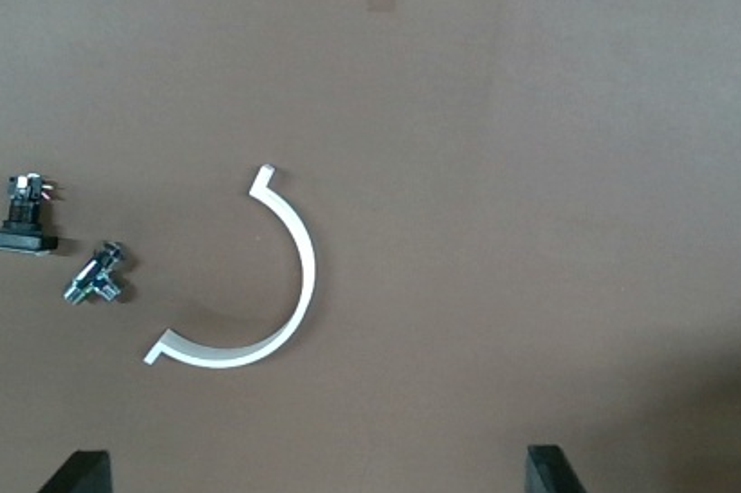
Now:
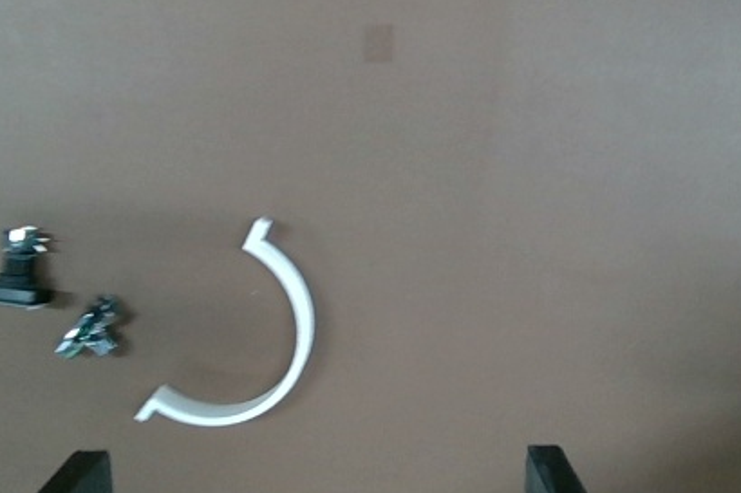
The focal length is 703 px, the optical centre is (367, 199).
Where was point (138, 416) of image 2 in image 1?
[145, 359]
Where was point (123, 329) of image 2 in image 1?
[129, 275]
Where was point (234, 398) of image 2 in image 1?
[239, 341]
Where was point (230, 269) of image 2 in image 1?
[235, 215]
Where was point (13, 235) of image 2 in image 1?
[19, 182]
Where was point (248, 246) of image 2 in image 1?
[253, 192]
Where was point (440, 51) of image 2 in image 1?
[442, 1]
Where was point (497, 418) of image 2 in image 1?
[494, 359]
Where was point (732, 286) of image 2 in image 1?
[720, 231]
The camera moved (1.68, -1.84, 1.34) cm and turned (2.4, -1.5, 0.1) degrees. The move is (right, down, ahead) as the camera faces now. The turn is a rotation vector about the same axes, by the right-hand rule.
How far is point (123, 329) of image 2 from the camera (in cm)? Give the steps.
Match in image 1: (129, 275)
Lens distortion: small
Corrected for the turn = (129, 275) rotated by (-2.4, 1.5, -0.1) degrees = (148, 305)
Shift in x = 148 - 123 = 25 px
Pixels from centre = 148 - 367 = -219 px
Depth = (focal length · move right - pixels from centre · move ahead) / shift = (703 · 1.68 - (-219) · 1.34) / 25 = (1181.04 - (-293.46)) / 25 = 1474.5 / 25 = 59.0 cm
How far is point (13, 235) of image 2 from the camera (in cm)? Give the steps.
Match in image 1: (19, 182)
Lens distortion: small
Corrected for the turn = (19, 182) rotated by (-2.4, 1.5, -0.1) degrees = (42, 212)
Shift in x = 42 - 13 = 29 px
Pixels from centre = 42 - 367 = -325 px
Depth = (focal length · move right - pixels from centre · move ahead) / shift = (703 · 1.68 - (-325) · 1.34) / 29 = (1181.04 - (-435.5)) / 29 = 1616.54 / 29 = 55.7 cm
